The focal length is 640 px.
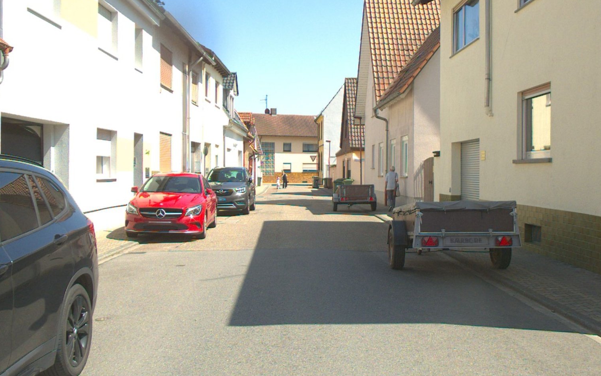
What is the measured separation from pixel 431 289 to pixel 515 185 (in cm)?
515

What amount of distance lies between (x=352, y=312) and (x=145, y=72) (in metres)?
13.8

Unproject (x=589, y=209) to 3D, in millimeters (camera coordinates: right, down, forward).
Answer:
(4343, 314, 9688)

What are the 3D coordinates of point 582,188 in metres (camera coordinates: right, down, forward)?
(4.36, 0.00, 9.95)

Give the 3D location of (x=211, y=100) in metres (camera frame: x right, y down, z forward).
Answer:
(-4.46, -4.21, 32.06)

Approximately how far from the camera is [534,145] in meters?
12.6

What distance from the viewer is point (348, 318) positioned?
22.0 feet

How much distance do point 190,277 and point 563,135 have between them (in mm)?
6358

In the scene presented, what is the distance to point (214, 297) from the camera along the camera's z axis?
309 inches

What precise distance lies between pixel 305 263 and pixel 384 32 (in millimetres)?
21424

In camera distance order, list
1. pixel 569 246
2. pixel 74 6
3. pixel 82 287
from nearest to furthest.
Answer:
pixel 82 287 < pixel 569 246 < pixel 74 6

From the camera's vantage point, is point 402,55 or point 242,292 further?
point 402,55

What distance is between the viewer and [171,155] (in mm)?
23375

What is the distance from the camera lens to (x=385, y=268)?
33.6ft

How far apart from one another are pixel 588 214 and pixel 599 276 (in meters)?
1.05

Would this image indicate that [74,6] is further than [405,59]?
No

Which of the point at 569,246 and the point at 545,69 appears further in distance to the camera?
the point at 545,69

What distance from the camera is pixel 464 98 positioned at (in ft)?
53.0

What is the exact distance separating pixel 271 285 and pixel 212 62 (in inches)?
831

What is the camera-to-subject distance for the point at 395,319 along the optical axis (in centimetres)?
672

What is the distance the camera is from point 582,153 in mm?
9888

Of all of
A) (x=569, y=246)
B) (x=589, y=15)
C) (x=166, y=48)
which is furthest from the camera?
(x=166, y=48)

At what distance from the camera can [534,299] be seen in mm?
7990
